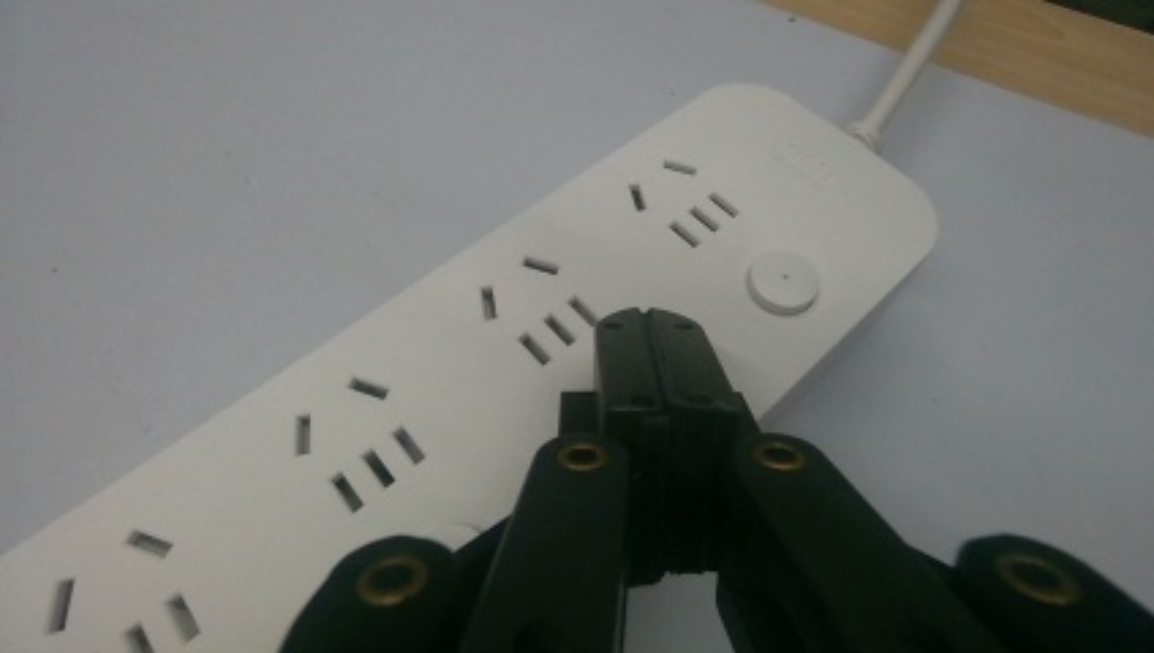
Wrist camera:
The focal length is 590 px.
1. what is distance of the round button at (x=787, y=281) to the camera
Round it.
~12 cm.
